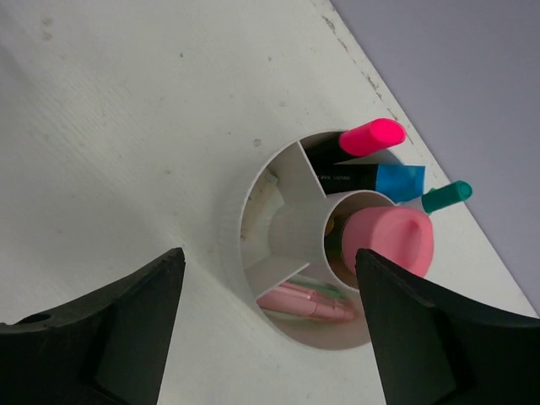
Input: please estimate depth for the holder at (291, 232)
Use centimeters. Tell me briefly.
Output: From where the picture was taken, the holder at (291, 232) is about 22.5 cm away.
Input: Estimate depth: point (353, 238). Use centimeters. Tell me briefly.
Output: From the viewpoint of this photo, point (353, 238) is 17.4 cm away.
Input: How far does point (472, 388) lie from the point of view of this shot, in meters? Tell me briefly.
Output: Point (472, 388) sits 0.065 m from the camera.
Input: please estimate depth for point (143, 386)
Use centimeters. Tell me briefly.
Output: The z-distance from the camera to point (143, 386) is 10.1 cm.
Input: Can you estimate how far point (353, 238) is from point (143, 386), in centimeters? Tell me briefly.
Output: The distance separating point (143, 386) and point (353, 238) is roughly 11.6 cm.
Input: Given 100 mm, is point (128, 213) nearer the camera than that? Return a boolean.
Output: false
